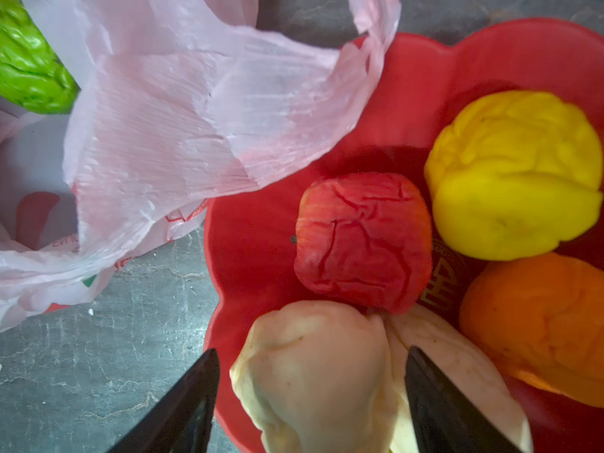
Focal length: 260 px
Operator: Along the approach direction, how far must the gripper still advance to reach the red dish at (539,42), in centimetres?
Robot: 7.5 cm in the pointing direction.
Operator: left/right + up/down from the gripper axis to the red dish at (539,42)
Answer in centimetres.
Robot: It's 10.7 cm to the right and 10.3 cm up.
